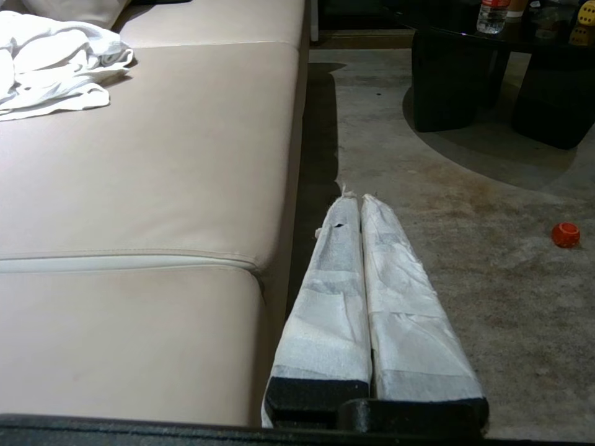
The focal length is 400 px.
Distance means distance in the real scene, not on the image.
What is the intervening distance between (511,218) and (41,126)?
3.753 ft

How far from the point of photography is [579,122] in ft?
4.268

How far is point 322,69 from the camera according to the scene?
203.9cm

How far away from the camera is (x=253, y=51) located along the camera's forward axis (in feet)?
3.219

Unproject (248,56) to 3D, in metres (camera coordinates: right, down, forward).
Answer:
(-0.112, -0.386, 0.945)

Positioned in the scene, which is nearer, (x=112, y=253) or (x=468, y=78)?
(x=112, y=253)

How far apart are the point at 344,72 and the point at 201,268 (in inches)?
70.04

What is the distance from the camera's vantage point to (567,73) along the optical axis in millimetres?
1252

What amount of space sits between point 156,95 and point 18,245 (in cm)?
39.4

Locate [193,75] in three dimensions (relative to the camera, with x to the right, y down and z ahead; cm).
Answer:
(-21.4, -30.5, 84.8)

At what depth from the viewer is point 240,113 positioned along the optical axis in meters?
0.714

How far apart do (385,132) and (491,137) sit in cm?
39.4

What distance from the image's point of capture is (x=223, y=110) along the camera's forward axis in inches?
28.39

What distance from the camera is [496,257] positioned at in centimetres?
101.6

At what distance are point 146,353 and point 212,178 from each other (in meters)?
0.271

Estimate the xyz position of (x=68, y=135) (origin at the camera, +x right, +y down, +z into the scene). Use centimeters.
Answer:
(-37.4, -14.2, 67.9)

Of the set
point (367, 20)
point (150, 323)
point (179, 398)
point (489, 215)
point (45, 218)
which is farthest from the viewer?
point (367, 20)

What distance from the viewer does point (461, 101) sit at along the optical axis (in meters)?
1.438

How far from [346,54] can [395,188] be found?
4.063ft

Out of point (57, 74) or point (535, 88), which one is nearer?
point (57, 74)

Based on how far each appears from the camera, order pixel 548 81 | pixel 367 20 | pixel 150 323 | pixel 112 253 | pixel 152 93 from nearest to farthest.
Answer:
1. pixel 150 323
2. pixel 112 253
3. pixel 152 93
4. pixel 548 81
5. pixel 367 20

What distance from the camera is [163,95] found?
0.775 meters

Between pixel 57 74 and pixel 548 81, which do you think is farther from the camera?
pixel 548 81
